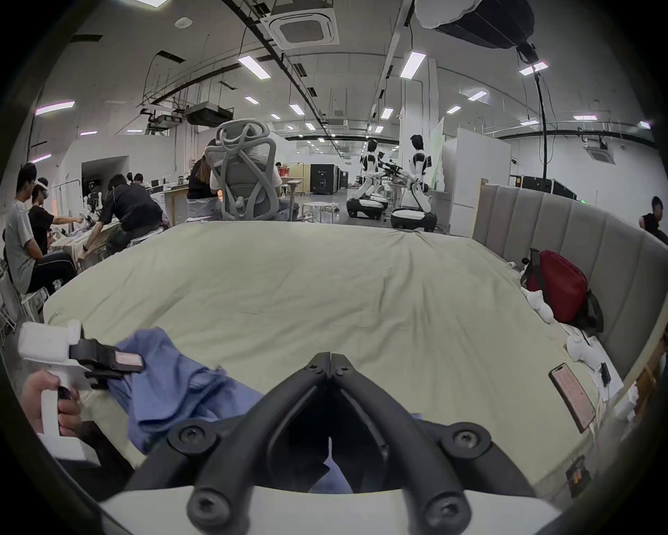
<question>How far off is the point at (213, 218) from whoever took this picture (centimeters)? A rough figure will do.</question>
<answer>Close to 155 centimeters.</answer>
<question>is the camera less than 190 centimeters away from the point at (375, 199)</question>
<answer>Nope.</answer>
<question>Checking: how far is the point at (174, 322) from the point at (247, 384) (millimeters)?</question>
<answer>About 230 millimeters, straight-line.</answer>
